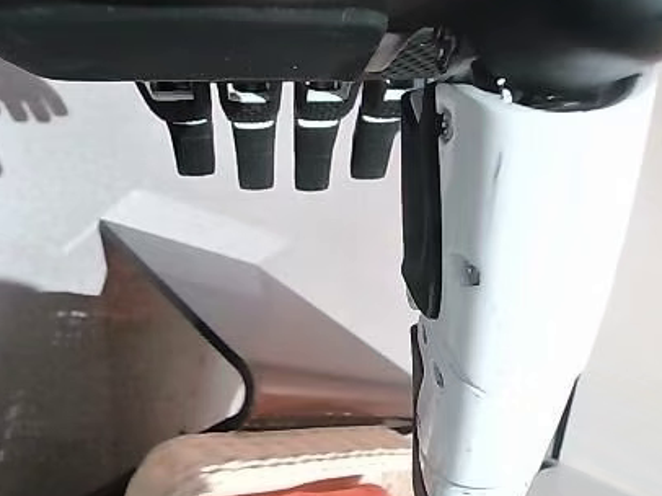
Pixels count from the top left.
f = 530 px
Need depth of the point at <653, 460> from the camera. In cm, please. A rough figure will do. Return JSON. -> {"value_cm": 179}
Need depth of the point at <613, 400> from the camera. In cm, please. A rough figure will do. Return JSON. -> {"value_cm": 179}
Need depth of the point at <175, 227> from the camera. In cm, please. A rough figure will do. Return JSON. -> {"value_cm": 67}
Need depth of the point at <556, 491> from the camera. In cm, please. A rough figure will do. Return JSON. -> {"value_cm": 163}
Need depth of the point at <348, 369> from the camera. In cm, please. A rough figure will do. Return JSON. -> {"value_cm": 48}
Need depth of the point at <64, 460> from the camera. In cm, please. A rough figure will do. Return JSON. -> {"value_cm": 61}
